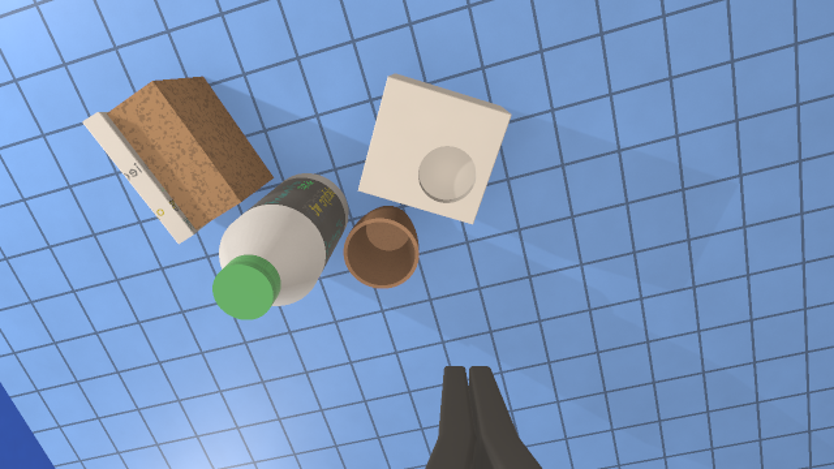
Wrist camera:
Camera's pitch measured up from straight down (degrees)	20
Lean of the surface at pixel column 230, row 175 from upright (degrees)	1
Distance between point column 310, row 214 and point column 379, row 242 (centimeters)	8.9
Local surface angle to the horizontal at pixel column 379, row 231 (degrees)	0
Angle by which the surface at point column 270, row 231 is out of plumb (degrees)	30
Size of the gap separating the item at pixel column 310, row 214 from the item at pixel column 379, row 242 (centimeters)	0.6
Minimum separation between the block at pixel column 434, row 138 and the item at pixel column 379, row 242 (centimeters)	1.3
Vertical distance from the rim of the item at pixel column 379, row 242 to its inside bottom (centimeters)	4.9
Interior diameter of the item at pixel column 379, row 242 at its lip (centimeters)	4.4
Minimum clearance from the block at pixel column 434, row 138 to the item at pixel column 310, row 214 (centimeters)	2.5
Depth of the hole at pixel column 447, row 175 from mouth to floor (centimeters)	0.8
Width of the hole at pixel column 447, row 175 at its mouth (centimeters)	3.5
